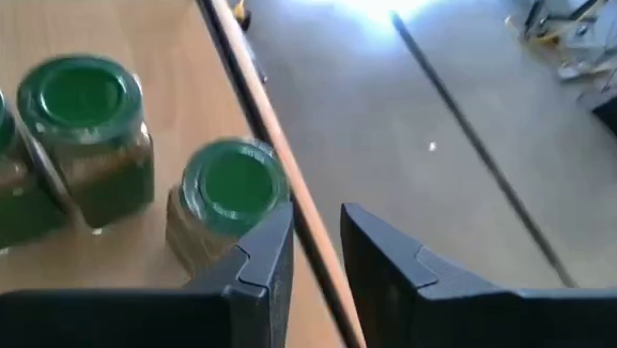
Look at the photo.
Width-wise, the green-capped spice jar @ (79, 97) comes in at 4.2 cm.
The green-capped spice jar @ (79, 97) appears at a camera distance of 13.6 cm.
